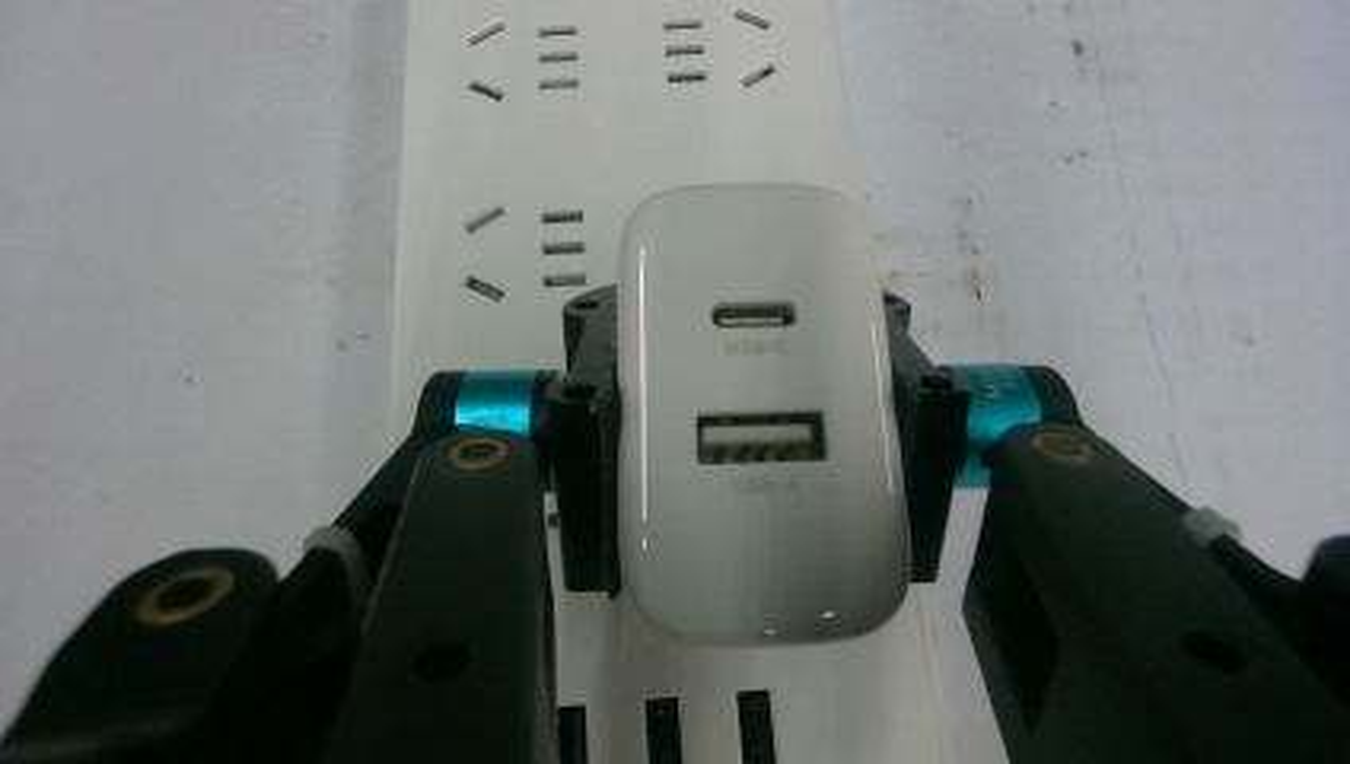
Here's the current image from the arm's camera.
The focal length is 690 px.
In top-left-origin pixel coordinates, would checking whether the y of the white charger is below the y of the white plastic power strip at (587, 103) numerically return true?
No
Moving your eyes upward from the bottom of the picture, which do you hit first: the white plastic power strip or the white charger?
The white charger
